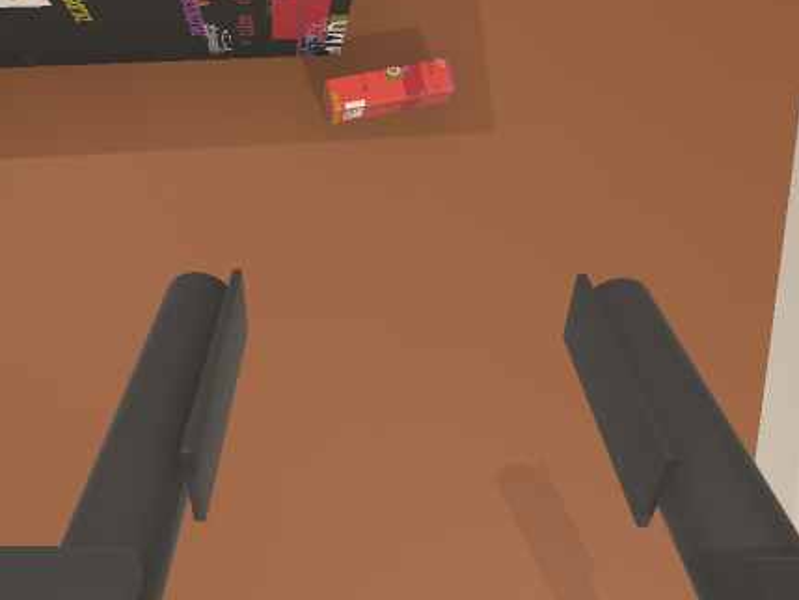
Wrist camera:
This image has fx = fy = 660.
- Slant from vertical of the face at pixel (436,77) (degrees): 90
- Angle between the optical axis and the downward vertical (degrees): 11
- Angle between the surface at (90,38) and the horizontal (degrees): 90
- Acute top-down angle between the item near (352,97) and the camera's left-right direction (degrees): 13
